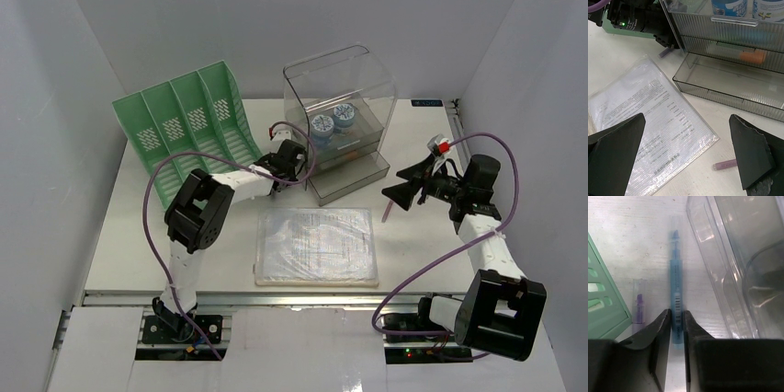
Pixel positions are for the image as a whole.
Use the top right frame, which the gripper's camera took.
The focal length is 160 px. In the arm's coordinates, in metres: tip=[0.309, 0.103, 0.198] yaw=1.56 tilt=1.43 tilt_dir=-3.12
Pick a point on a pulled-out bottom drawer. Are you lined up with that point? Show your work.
Pulled-out bottom drawer: at (738, 90)
Spot straight below the gripper: (711, 157)
Offset right in the picture ≈ 0.068 m
Offset up in the picture ≈ 0.140 m
Picture right, in the arm's axes = (cos(yaw), sin(yaw)) = (cos(1.56), sin(1.56)) = (0.011, 1.000)
Picture up, in the arm's axes = (-sin(yaw), cos(yaw)) = (-1.000, 0.011)
Move = offset right × picture right + offset up × picture up = 0.068 × (0.011, 1.000) + 0.140 × (-1.000, 0.011) = (-0.139, 0.070) m
Target = tip + move = (0.309, 0.103) + (-0.139, 0.070) = (0.170, 0.173) m
Distance to move = √((-0.139)² + 0.070²) = 0.156 m
Lined up (within 0.02 m)? 0.156 ≥ 0.02, so no
